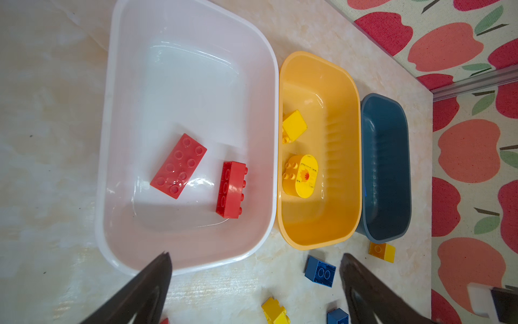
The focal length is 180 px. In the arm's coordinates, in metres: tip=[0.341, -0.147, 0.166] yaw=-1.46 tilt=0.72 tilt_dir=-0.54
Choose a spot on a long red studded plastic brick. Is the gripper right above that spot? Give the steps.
Long red studded plastic brick: pixel (171, 178)
Going straight down, the gripper lands at: (196, 212)
Gap right in the picture ≈ -0.031 m
Gap up in the picture ≈ 0.041 m
Picture right, in the arm's axes = (cos(yaw), sin(yaw)) = (cos(-1.46), sin(-1.46)) = (0.111, -0.994)
Picture up, in the arm's axes = (-sin(yaw), cos(yaw)) = (0.994, 0.111)
Move = gap right × picture right + gap up × picture up = -0.031 × (0.111, -0.994) + 0.041 × (0.994, 0.111) = (0.037, 0.035) m
Target = tip + move = (0.341, -0.147) + (0.037, 0.035) = (0.378, -0.112) m
Distance to move = √(0.037² + 0.035²) = 0.051 m
Lined up (within 0.02 m)? 0.051 ≥ 0.02, so no
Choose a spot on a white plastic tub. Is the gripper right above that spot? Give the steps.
White plastic tub: pixel (193, 74)
Going straight down, the gripper lands at: (196, 212)
Gap right in the picture ≈ -0.009 m
Gap up in the picture ≈ 0.164 m
Picture right, in the arm's axes = (cos(yaw), sin(yaw)) = (cos(-1.46), sin(-1.46)) = (0.111, -0.994)
Picture up, in the arm's axes = (-sin(yaw), cos(yaw)) = (0.994, 0.111)
Move = gap right × picture right + gap up × picture up = -0.009 × (0.111, -0.994) + 0.164 × (0.994, 0.111) = (0.162, 0.027) m
Target = tip + move = (0.341, -0.147) + (0.162, 0.027) = (0.503, -0.120) m
Distance to move = √(0.162² + 0.027²) = 0.164 m
Lined up (within 0.02 m)? 0.164 ≥ 0.02, so no
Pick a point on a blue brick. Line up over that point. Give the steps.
Blue brick: pixel (319, 270)
Going straight down, the gripper lands at: (196, 212)
Gap right in the picture ≈ 0.195 m
Gap up in the picture ≈ -0.102 m
Picture right, in the arm's axes = (cos(yaw), sin(yaw)) = (cos(-1.46), sin(-1.46)) = (0.111, -0.994)
Picture up, in the arm's axes = (-sin(yaw), cos(yaw)) = (0.994, 0.111)
Move = gap right × picture right + gap up × picture up = 0.195 × (0.111, -0.994) + (-0.102) × (0.994, 0.111) = (-0.080, -0.205) m
Target = tip + move = (0.341, -0.147) + (-0.080, -0.205) = (0.261, -0.352) m
Distance to move = √((-0.080)² + (-0.205)²) = 0.220 m
Lined up to begin with (within 0.02 m)? 0.220 ≥ 0.02, so no
